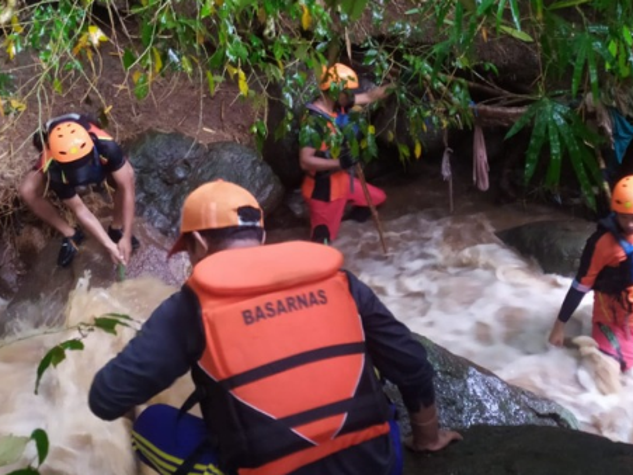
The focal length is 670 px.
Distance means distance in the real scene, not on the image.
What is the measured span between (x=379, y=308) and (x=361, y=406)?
13.0 inches

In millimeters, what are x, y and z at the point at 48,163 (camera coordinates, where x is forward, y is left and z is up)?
(4201, 1656, 456)

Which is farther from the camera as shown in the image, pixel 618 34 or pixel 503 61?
pixel 503 61

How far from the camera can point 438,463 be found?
8.04 feet

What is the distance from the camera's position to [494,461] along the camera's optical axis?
2.38 metres

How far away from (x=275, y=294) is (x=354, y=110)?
10.3 ft

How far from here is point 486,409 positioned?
3055 mm

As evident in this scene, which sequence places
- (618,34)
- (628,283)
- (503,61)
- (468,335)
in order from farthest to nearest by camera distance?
(503,61) > (468,335) > (628,283) > (618,34)

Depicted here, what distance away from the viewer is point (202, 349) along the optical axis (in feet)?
6.27

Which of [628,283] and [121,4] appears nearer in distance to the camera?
[628,283]

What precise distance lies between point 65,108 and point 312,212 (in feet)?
7.85

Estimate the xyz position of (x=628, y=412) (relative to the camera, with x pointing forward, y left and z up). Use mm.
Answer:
(3957, -1859, -1042)

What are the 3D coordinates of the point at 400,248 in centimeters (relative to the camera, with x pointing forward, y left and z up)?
(648, -82, -10)

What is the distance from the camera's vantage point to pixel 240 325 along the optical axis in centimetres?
189

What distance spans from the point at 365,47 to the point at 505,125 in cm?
156

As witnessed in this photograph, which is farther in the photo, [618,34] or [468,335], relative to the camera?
[468,335]

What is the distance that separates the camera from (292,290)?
197 cm

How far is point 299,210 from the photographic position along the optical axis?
692 cm

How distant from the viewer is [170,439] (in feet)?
7.29

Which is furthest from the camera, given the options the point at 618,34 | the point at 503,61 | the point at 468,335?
the point at 503,61

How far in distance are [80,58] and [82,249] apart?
104 inches

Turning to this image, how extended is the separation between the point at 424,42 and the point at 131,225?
305 cm

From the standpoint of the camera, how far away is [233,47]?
11.4 ft
